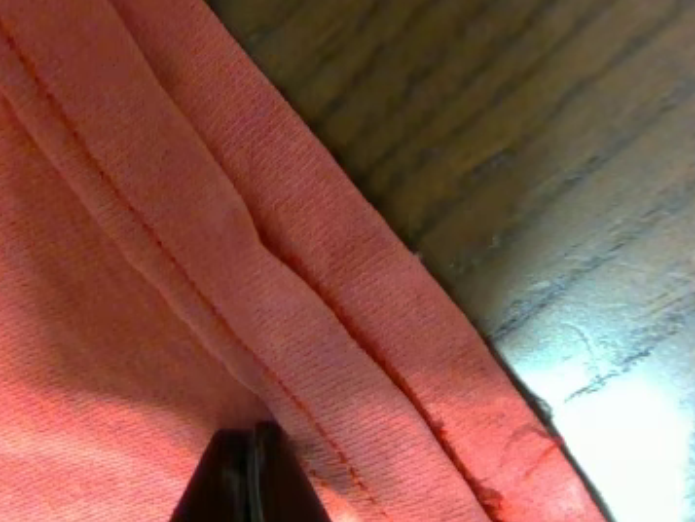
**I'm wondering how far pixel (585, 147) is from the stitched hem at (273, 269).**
4 centimeters

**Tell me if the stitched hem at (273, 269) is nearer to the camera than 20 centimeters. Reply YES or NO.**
YES

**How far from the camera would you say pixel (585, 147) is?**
8 centimeters

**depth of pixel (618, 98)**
7 centimeters

